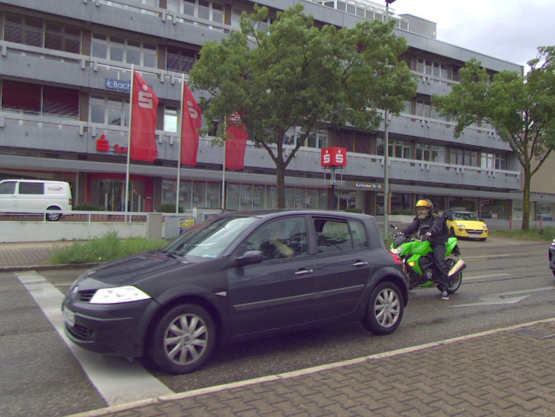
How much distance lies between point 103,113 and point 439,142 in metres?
33.3

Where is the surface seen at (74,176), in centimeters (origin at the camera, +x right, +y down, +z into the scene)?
(-1473, -225, 3235)

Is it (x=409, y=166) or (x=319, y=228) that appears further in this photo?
(x=409, y=166)

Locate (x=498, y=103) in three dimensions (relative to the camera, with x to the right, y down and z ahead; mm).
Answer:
(12289, -5641, 27056)

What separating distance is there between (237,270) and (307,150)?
3429 centimetres

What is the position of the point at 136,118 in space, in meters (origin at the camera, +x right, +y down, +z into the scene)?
(-6.35, -3.89, 20.39)

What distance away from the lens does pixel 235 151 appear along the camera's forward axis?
23.7 meters

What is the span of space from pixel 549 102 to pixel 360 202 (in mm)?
17787

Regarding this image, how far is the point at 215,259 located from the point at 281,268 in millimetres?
766

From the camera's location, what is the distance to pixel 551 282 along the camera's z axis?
31.6 feet

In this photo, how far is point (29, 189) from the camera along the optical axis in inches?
843

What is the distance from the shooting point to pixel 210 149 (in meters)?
31.6

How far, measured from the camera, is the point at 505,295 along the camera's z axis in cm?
819

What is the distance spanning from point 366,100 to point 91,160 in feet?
55.2

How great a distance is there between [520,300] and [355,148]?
33.8 meters

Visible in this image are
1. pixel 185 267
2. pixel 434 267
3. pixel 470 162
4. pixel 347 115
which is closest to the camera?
pixel 185 267

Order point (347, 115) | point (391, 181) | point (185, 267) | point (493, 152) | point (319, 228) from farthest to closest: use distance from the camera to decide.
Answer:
point (493, 152) → point (391, 181) → point (347, 115) → point (319, 228) → point (185, 267)

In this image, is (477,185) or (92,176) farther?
(477,185)

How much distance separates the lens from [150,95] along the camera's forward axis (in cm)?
2030

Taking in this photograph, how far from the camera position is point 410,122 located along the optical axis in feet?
141

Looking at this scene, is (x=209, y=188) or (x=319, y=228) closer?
(x=319, y=228)

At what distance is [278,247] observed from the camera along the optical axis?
17.0 ft

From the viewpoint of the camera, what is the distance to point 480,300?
771 centimetres
